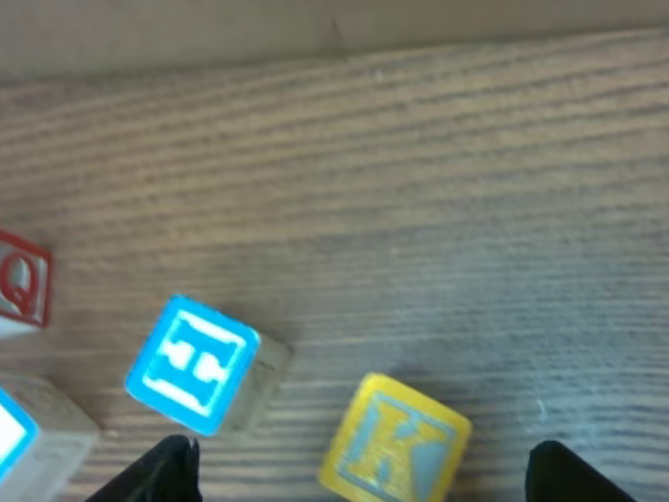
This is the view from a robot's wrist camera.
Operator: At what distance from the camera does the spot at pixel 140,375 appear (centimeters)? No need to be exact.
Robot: 16cm
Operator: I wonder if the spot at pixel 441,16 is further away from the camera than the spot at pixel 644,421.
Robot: Yes
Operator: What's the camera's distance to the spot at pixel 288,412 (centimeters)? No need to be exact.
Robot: 17cm
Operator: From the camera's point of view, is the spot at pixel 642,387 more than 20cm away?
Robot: No
